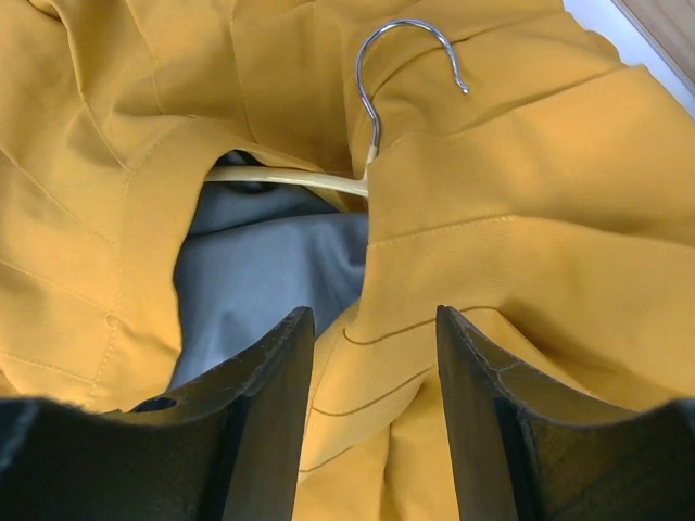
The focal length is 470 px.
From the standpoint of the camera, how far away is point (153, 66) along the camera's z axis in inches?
10.43

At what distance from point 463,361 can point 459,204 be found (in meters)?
0.112

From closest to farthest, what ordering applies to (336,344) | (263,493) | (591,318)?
(263,493) → (336,344) → (591,318)

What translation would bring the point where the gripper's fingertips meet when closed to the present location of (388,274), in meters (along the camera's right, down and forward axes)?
(0.008, -0.012, 0.037)

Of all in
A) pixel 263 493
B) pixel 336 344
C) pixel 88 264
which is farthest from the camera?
pixel 88 264

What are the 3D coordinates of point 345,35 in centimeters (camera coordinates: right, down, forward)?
(0.0, -11.2, 23.4)

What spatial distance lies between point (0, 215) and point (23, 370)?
85 mm

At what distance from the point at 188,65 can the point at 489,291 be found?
0.197 meters

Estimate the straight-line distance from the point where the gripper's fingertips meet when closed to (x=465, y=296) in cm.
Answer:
7.3

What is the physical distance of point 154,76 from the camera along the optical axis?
0.259m

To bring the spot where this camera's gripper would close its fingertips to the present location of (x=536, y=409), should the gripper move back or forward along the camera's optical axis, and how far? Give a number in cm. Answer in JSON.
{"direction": "back", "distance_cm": 8.1}

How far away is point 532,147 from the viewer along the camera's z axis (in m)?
0.218

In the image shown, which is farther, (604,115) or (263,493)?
(604,115)

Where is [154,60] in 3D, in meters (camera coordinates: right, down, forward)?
(-0.106, -0.110, 0.265)

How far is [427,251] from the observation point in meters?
0.191

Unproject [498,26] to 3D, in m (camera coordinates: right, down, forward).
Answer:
(0.073, -0.113, 0.222)

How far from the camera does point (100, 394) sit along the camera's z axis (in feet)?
0.842

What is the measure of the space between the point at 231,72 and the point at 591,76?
18.5cm

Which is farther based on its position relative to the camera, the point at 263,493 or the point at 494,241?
the point at 494,241

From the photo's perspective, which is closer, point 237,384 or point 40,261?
point 237,384

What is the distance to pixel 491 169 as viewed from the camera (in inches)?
8.36

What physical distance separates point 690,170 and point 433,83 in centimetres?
12.8

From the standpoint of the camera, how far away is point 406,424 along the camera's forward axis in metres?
0.271

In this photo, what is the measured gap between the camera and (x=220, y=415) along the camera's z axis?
0.224 feet

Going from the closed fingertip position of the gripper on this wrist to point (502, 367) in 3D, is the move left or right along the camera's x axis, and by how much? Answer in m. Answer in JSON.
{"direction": "right", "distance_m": 0.022}

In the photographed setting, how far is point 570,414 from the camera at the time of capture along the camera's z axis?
6.5 centimetres

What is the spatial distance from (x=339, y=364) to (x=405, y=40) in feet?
0.501
